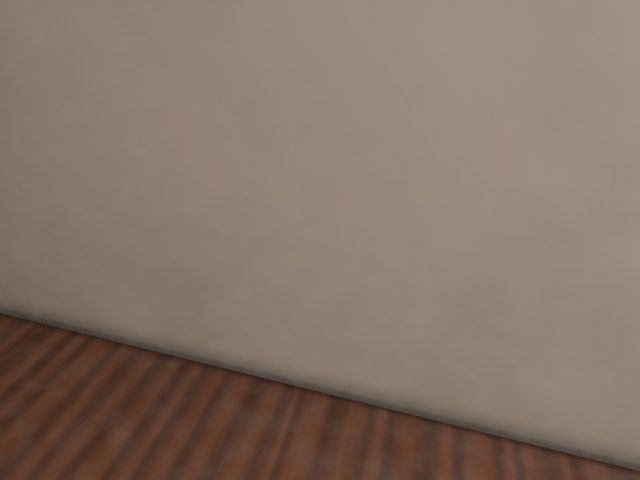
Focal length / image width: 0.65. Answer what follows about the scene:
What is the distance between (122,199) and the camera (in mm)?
629

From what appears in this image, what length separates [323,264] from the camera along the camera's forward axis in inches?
23.87

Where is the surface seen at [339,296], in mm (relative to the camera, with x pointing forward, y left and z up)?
(632, -29, -85)

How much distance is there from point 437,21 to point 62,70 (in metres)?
0.459

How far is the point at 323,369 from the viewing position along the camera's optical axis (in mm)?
733

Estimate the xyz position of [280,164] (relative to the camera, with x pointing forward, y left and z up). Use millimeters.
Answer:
(534, 50, 96)

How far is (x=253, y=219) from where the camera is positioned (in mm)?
592

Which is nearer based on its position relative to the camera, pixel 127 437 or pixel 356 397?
pixel 127 437

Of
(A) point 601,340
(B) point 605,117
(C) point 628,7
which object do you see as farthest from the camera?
(A) point 601,340

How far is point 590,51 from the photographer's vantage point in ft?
1.291

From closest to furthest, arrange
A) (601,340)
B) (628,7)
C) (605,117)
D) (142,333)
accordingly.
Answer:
(628,7) → (605,117) → (601,340) → (142,333)

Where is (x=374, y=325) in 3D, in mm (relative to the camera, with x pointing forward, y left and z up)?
(648, -84, -132)

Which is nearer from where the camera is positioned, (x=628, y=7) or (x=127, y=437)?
(x=628, y=7)

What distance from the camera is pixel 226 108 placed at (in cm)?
51.0

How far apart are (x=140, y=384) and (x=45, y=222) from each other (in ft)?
1.045

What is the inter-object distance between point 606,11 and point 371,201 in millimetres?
292

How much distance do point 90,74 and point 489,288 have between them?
1.916ft

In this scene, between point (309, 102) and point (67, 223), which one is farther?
point (67, 223)

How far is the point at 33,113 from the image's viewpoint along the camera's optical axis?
22.89 inches

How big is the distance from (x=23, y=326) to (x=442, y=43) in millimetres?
899

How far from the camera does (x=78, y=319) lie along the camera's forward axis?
824mm

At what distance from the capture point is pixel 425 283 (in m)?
0.582

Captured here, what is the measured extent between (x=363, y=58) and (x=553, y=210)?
27.6cm
